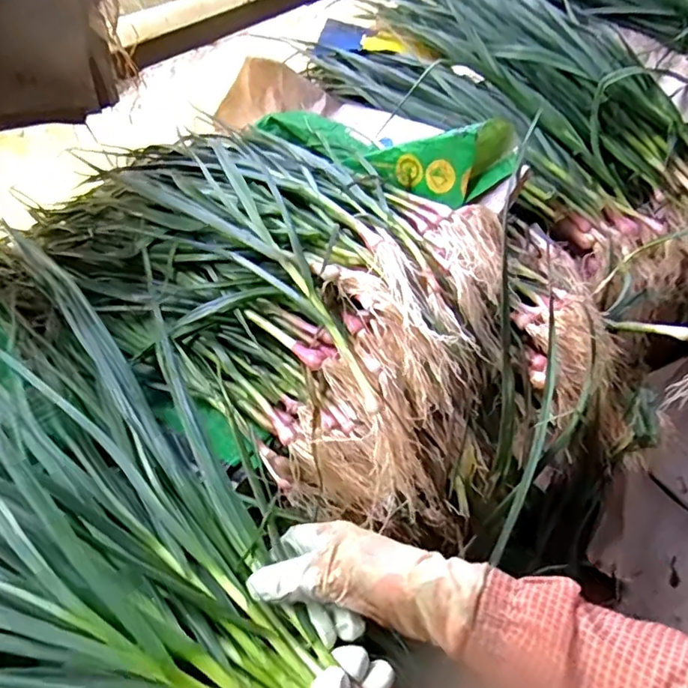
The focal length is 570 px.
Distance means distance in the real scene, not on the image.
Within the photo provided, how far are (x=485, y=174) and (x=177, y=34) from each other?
0.472 metres

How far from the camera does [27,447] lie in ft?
1.489

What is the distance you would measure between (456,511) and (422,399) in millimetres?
102

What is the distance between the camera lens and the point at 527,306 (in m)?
0.544

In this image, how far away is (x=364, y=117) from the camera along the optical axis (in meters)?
0.810

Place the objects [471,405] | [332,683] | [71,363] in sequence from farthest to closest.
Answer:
1. [71,363]
2. [471,405]
3. [332,683]

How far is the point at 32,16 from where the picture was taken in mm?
529

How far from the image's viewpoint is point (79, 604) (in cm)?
35.2

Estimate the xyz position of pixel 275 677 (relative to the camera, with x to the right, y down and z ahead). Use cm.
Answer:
(-4.4, 21.4, 36.4)

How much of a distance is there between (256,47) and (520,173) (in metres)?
0.490

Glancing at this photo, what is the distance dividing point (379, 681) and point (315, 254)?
1.128 feet

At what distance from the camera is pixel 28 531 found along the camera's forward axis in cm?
36.6

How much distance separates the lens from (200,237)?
0.570 metres

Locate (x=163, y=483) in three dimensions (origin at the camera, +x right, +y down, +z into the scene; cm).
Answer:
(-14.1, 10.9, 44.3)

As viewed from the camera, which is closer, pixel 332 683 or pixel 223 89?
pixel 332 683

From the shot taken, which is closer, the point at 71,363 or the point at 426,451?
the point at 426,451

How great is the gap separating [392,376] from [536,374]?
13.8cm

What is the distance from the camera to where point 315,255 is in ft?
1.715

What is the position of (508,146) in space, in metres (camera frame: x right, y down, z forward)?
(0.170, -0.204, 0.585)

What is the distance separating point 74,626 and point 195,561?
0.279ft

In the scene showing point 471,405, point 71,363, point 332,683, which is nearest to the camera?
point 332,683

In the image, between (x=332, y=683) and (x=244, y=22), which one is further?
(x=244, y=22)

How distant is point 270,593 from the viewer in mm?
376
